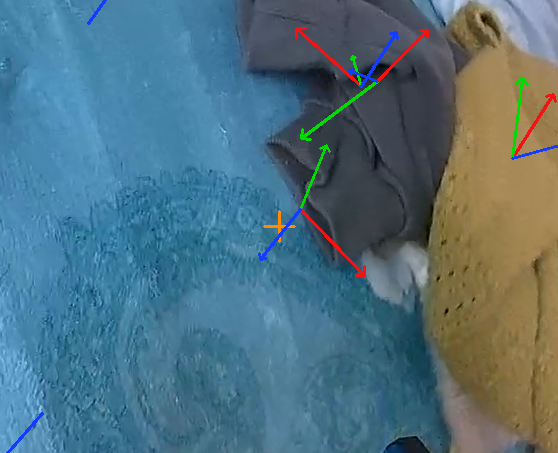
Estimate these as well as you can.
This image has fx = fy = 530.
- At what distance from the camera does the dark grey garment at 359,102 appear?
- Around 29.9 centimeters.
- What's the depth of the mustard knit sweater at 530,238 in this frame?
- Around 28.1 centimeters.
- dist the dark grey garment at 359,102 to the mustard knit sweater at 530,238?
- Around 12.6 centimeters.
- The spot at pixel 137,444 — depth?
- Around 18.4 centimeters.
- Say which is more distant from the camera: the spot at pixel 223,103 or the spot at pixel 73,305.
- The spot at pixel 223,103.
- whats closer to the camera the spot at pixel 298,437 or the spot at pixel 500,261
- The spot at pixel 298,437.
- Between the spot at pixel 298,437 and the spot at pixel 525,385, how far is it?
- Around 15.1 centimeters.
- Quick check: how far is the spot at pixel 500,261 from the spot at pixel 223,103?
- Around 17.5 centimeters.
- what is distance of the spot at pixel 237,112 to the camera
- Around 27.8 centimeters.
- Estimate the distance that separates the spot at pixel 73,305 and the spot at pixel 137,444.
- Around 6.0 centimeters.
